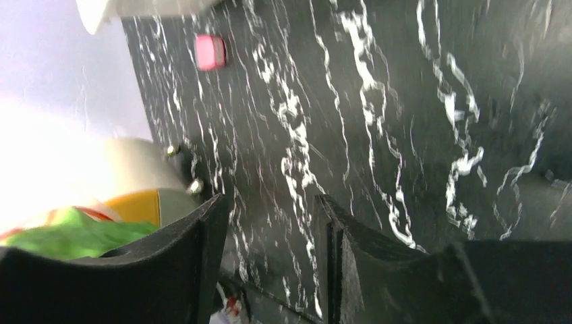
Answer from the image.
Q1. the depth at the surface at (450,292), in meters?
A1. Somewhere near 0.039 meters.

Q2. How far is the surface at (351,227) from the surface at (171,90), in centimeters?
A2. About 58.0 centimeters, straight-line.

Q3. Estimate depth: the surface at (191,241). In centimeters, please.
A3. Estimated at 8.7 centimeters.

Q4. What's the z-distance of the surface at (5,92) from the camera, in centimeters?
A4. About 64.9 centimeters.

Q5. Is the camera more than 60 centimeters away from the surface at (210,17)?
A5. No

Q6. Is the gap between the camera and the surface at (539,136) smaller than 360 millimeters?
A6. Yes

